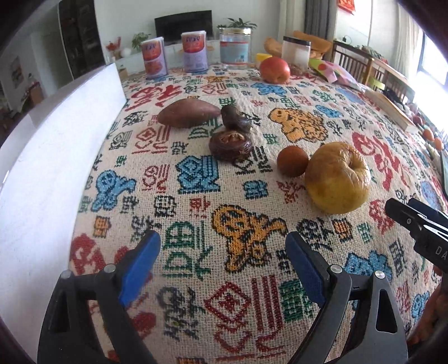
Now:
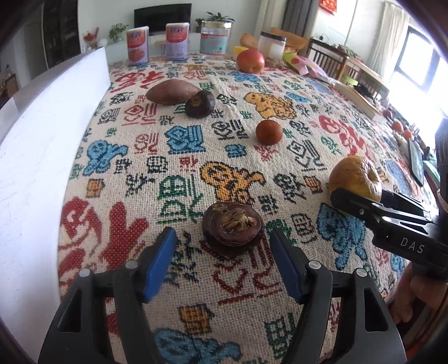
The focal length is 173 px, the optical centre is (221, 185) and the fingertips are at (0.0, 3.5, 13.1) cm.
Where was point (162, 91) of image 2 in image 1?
[174, 113]
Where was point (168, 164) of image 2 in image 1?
[177, 206]
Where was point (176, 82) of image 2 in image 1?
[190, 102]
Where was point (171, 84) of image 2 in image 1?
[184, 105]
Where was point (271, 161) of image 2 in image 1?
[297, 202]
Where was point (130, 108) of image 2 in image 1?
[143, 131]
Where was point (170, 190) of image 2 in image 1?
[176, 239]
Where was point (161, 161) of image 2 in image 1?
[169, 203]
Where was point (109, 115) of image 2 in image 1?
[121, 139]
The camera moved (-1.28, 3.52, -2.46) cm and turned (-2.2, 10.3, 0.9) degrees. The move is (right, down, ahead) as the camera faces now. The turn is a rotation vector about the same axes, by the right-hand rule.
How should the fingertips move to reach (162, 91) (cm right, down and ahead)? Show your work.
Same point in image 1: (174, 113)
Lens distortion: too large to triangulate
Depth by eye ≈ 20.5 cm
Right of the camera ≈ -8.2 cm
Down from the camera ≈ -13.1 cm
From the fingertips = (right, down, depth) - fingertips = (-8.2, -13.1, 20.5) - (0.0, 3.5, 13.1) = (-8.2, -16.6, 7.4) cm
If I closed now, would that point be between the fingertips? no
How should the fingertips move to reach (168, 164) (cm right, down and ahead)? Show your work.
Same point in image 1: (177, 206)
Lens distortion: small
Corrected for the turn = (177, 206) rotated by (2.2, -10.3, -0.9) degrees = (142, 201)
Parallax in y = 201 - 164 = 37 px
Pixels from centre = 201 - 185 = 16 px
Depth = (focal length · move down - pixels from centre · move ahead) / parallax = (173 · 3.52 - 16 · (-2.46)) / 37 = (608.96 - (-39.36)) / 37 = 648.32 / 37 = 17.5 cm
Right of the camera ≈ -5.6 cm
Down from the camera ≈ -2.2 cm
From the fingertips = (right, down, depth) - fingertips = (-5.6, -2.2, 17.5) - (0.0, 3.5, 13.1) = (-5.6, -5.7, 4.4) cm
If I closed now, would that point be between the fingertips? no
